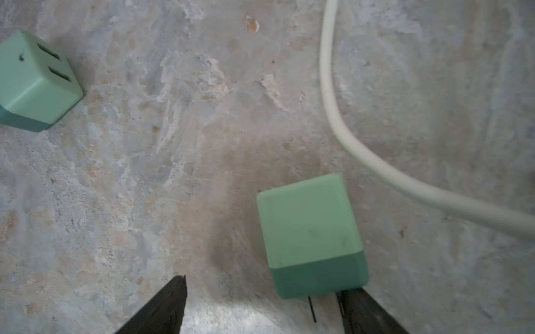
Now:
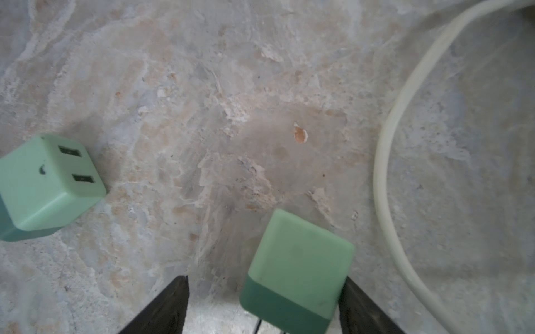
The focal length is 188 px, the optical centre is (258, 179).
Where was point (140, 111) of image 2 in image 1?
[111, 21]
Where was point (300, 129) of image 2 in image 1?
[252, 20]
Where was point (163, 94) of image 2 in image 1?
[130, 3]
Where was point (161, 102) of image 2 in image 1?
[129, 10]
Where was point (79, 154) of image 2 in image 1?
[59, 58]
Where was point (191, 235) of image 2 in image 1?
[154, 127]
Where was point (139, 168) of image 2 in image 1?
[110, 72]
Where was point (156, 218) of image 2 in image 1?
[124, 114]
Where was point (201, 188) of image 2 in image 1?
[163, 84]
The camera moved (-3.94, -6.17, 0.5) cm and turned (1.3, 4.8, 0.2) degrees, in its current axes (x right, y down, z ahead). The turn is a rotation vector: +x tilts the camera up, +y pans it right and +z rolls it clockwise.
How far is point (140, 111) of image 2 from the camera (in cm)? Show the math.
Same point in image 1: (111, 21)
Lens distortion: small, but non-square pixels can throw off triangulation
Depth by eye ≈ 12.4 cm
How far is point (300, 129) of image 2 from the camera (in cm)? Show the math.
Same point in image 1: (252, 20)
Lens distortion: small, but non-square pixels can throw off triangulation
Depth by eye ≈ 11.4 cm
